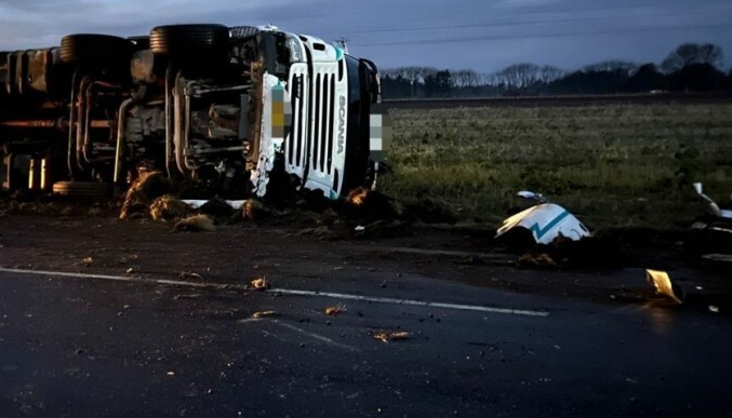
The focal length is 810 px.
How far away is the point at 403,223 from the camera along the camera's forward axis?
891 cm

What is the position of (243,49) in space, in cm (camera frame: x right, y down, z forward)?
(-144, -189, 945)

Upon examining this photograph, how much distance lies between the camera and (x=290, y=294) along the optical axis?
18.9 feet

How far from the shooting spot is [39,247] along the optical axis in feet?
25.5

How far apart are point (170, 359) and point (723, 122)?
3031 centimetres

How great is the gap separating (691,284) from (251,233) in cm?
439

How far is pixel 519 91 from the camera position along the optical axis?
77.6 m

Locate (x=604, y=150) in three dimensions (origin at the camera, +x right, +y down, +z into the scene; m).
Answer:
(5.87, -1.44, 20.07)

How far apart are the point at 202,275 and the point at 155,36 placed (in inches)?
175

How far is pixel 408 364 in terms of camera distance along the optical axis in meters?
4.20

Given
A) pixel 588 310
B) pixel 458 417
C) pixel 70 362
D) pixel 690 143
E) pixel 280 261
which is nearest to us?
pixel 458 417

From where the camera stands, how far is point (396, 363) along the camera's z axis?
166 inches

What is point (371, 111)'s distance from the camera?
11.2m

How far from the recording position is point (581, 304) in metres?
5.49

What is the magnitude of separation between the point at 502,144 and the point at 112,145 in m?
14.1

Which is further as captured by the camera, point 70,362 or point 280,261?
point 280,261

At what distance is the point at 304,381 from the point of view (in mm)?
3961

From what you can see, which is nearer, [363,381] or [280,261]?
[363,381]

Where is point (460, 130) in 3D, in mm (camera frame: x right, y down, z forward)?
(3576, -3010, 30862)

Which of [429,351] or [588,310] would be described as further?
[588,310]

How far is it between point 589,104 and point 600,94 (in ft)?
55.3

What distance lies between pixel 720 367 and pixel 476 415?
4.74ft

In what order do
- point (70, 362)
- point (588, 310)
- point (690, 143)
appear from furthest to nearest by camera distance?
1. point (690, 143)
2. point (588, 310)
3. point (70, 362)
